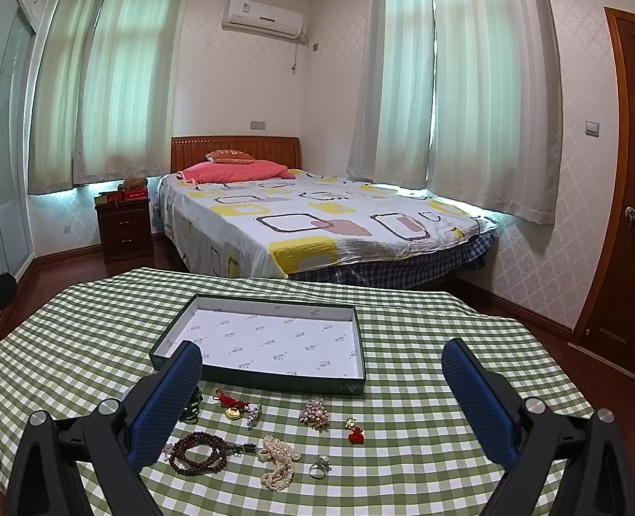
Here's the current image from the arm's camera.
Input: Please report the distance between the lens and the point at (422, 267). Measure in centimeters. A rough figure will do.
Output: approximately 120 cm
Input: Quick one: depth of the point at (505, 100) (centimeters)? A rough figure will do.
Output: approximately 128 cm
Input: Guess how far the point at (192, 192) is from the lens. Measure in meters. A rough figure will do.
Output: approximately 1.69 m
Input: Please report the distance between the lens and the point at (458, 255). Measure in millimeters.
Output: approximately 1366 mm
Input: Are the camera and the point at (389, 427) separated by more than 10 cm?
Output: yes
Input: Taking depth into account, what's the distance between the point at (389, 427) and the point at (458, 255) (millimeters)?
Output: approximately 1218 mm
